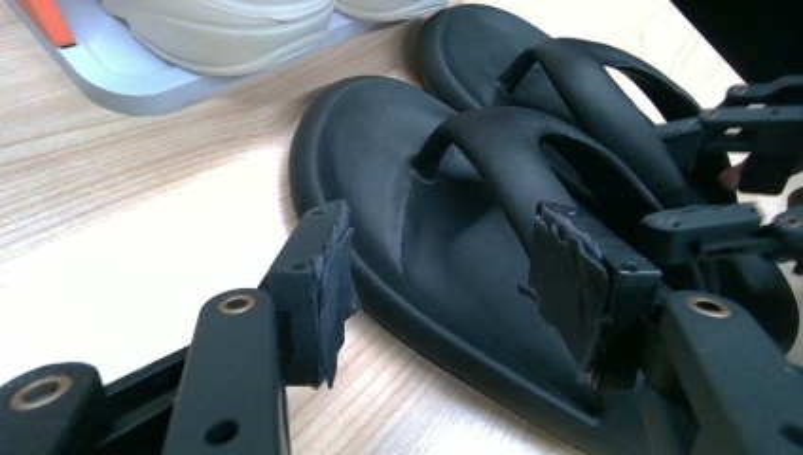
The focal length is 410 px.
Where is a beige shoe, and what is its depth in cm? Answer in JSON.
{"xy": [218, 36], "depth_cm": 15.1}
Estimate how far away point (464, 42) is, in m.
0.234
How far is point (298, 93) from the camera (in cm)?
19.9
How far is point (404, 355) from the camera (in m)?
0.168
